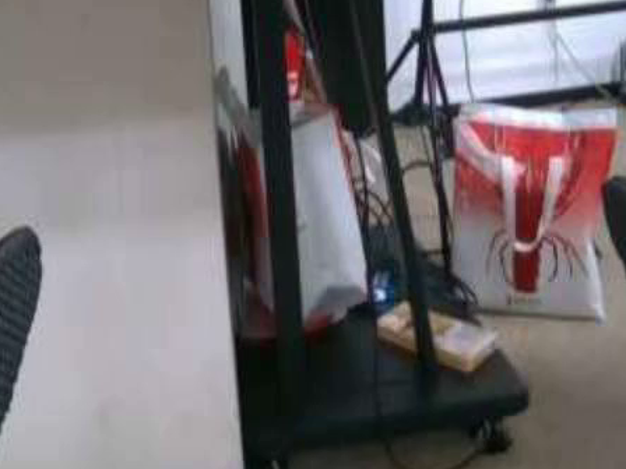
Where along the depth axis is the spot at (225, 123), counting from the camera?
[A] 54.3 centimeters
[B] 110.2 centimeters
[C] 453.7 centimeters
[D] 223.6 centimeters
B
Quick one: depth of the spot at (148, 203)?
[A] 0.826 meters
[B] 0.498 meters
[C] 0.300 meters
A
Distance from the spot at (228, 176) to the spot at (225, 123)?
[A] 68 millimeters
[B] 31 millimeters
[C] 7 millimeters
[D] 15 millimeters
A
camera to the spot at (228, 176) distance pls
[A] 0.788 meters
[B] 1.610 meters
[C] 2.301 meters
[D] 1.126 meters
D
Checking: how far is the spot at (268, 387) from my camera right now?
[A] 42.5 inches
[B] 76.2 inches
A
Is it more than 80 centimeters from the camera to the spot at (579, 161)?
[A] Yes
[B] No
A
